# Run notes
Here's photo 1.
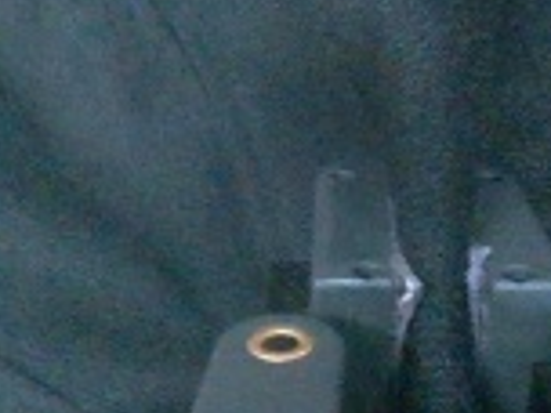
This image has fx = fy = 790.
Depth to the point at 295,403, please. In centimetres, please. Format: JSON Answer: {"answer_cm": 6.6}
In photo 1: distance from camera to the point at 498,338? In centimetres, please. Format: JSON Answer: {"answer_cm": 8.1}
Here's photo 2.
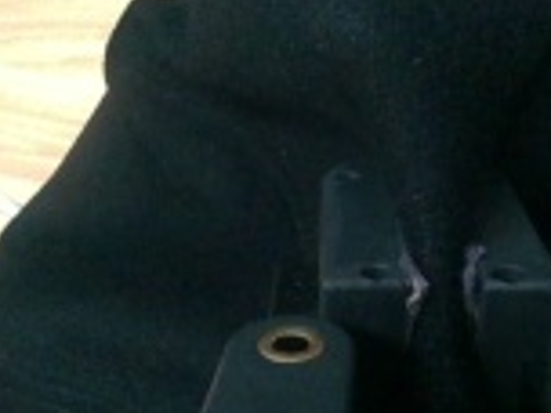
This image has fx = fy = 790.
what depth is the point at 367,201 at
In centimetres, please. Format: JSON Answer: {"answer_cm": 10.1}
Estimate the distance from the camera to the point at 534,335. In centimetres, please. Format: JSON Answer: {"answer_cm": 8.0}
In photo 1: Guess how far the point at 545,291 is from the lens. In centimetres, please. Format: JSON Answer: {"answer_cm": 8.0}
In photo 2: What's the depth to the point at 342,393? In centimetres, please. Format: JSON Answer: {"answer_cm": 6.8}
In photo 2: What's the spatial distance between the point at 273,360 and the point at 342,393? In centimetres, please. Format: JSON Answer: {"answer_cm": 0.8}
